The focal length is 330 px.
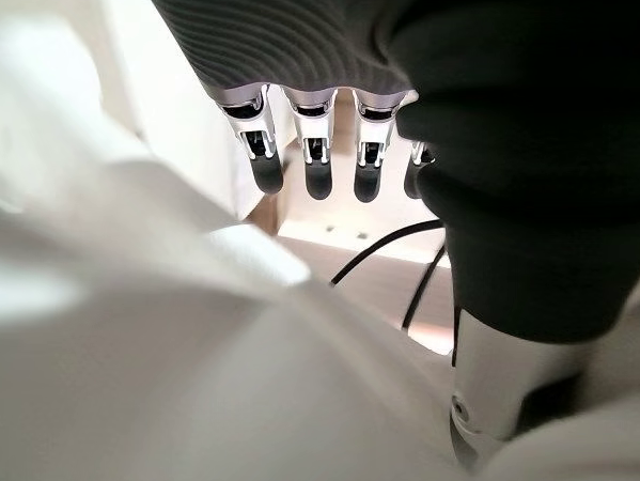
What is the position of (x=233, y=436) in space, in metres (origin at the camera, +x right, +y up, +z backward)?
(-0.033, -0.075, -0.125)

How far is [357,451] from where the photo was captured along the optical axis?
117 millimetres

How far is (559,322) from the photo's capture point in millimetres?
64

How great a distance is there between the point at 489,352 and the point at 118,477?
5.13 inches

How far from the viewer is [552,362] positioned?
0.226 ft

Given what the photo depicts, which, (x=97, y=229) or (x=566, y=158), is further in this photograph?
(x=97, y=229)

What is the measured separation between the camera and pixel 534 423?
7.7 centimetres

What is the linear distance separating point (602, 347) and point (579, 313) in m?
0.016

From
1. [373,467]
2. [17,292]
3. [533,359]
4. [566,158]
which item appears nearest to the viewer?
[566,158]

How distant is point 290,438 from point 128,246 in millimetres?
121

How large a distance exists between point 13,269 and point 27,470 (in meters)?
0.083

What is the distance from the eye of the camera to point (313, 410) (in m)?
0.129

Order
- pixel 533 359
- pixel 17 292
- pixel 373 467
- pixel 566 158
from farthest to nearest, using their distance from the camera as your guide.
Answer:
1. pixel 17 292
2. pixel 373 467
3. pixel 533 359
4. pixel 566 158

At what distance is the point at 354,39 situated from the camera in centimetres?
6.6

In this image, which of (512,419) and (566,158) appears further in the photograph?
(512,419)

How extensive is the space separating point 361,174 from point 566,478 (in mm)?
159

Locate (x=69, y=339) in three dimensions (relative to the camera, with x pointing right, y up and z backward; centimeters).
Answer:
(-10.7, -4.3, -14.7)

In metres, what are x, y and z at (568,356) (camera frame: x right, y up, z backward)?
(0.053, -0.025, -0.067)

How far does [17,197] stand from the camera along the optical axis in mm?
161

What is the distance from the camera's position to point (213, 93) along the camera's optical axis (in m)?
0.109

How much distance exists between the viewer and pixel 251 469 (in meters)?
0.117

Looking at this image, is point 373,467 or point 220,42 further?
point 373,467

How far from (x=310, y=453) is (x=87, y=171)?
15.9cm
